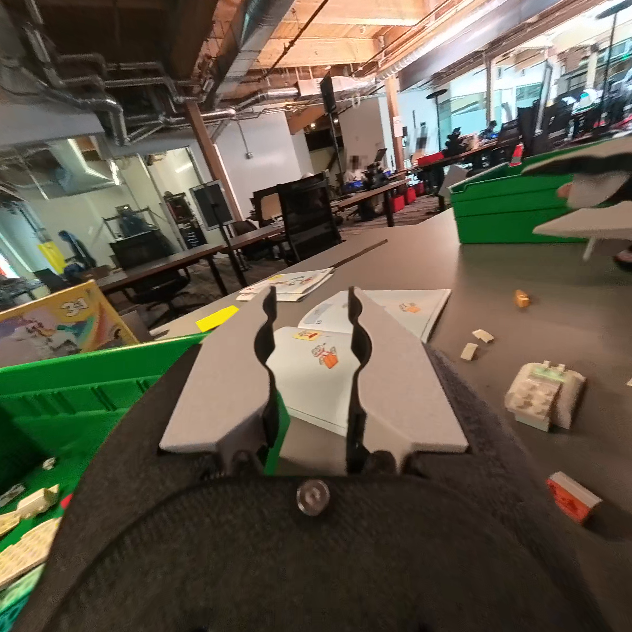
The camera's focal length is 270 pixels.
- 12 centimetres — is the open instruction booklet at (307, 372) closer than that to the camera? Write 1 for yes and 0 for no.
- 0
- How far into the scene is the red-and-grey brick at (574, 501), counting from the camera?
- ~12.0 centimetres.
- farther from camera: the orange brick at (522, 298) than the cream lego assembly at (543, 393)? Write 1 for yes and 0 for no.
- 1
